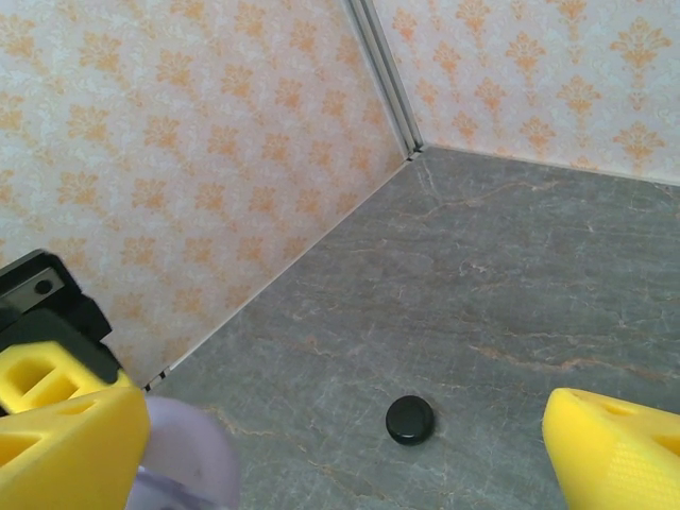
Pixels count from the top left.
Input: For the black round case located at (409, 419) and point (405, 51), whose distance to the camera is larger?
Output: Point (405, 51).
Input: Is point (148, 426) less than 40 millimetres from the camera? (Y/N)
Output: N.
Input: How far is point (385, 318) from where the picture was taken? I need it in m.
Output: Approximately 0.546 metres.
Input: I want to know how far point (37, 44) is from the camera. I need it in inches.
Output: Approximately 20.3 inches.
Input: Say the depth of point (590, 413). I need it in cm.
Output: Approximately 7.7 centimetres.
